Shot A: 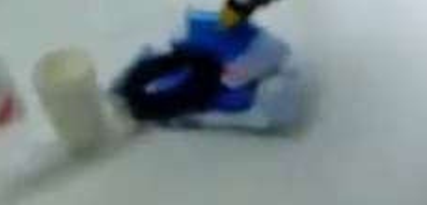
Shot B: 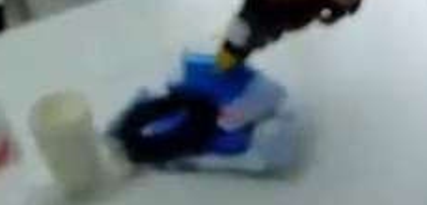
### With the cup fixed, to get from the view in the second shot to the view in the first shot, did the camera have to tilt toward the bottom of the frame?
Yes.

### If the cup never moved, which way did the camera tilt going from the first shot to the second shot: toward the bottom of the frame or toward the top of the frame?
Toward the top of the frame.

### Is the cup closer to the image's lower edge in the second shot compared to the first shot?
Yes.

